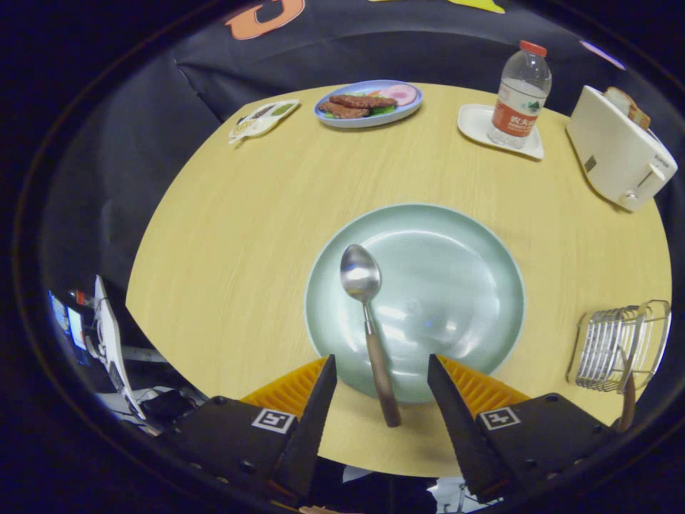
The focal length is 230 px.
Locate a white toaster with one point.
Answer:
[618, 154]

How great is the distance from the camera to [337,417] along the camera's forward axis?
0.595 ft

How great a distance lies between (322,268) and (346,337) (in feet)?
0.260

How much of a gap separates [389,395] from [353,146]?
0.359 meters

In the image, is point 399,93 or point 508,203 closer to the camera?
point 508,203

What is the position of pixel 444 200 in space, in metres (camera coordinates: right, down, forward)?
(0.115, -0.075, 0.237)

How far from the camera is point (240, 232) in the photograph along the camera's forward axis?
0.997 ft

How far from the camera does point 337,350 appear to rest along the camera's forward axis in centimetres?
20.1

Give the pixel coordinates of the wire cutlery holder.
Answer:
[618,347]

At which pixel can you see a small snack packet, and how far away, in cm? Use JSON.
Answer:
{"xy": [262, 120], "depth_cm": 41.1}

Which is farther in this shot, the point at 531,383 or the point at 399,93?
the point at 399,93

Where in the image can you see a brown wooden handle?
(628, 402)

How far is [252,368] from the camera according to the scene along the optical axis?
0.744 ft

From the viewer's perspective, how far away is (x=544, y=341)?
14.7 centimetres

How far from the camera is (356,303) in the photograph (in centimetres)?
21.8

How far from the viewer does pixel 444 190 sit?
9.54 inches

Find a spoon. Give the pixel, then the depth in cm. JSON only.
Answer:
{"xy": [368, 321], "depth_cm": 19.7}

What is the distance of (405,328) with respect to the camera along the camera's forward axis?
0.197 metres

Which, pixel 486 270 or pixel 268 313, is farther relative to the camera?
pixel 268 313

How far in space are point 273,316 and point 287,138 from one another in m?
0.352

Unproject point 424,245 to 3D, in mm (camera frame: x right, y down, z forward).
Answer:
(81, -13, 219)

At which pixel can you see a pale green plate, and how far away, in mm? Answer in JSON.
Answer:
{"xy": [447, 257], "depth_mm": 207}

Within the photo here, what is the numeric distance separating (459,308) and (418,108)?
397 millimetres
